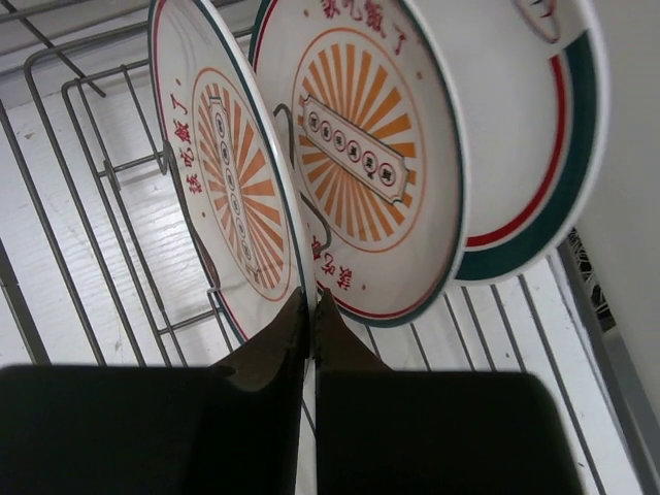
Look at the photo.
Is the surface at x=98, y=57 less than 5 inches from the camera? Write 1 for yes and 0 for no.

0

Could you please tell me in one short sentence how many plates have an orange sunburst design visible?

Two plates have a visible orange sunburst design.

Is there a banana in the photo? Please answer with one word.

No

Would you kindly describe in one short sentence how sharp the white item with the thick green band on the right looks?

It looks somewhat blurry and out of focus.

